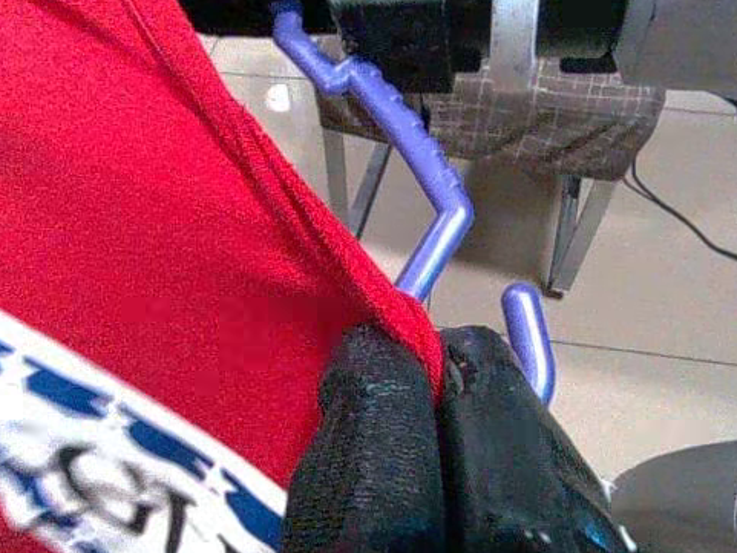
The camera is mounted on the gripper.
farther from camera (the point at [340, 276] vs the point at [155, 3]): point at [155, 3]
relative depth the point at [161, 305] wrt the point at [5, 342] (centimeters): -2.0
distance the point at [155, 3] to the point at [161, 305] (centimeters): 5.6
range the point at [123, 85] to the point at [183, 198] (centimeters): 2.5
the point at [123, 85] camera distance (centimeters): 11.8
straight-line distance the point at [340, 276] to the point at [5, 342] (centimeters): 10.2
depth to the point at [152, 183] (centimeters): 11.8
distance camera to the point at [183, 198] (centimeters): 11.5
